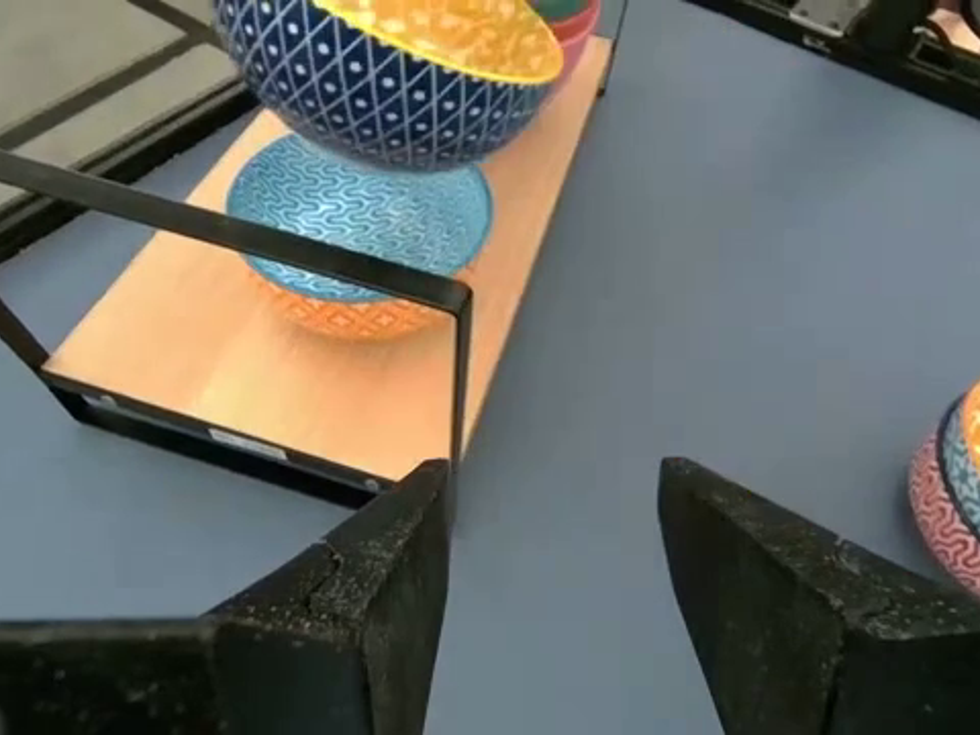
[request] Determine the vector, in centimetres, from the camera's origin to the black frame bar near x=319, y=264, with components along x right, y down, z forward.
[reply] (-4.8, -3.0, 17.9)
